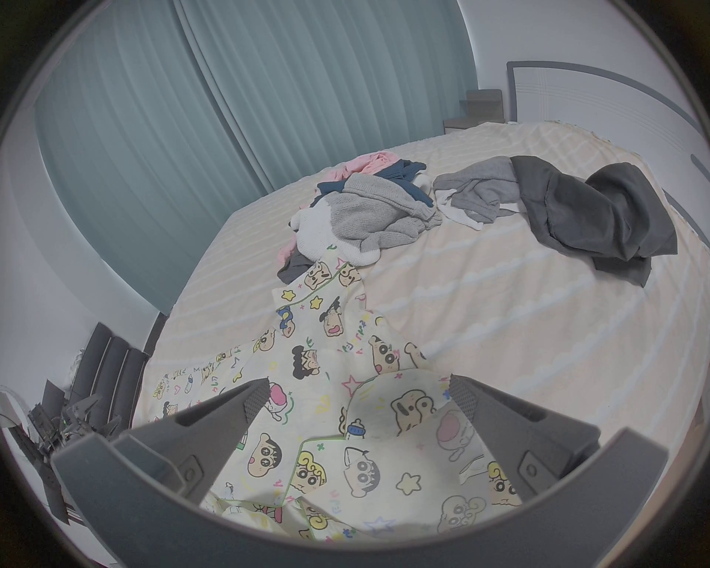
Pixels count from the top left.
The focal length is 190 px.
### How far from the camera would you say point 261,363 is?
~0.243 m

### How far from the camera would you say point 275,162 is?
~0.994 m

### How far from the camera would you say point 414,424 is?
~0.138 m

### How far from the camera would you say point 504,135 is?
~0.597 m

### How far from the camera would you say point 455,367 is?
~0.182 m

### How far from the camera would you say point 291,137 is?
~0.926 m

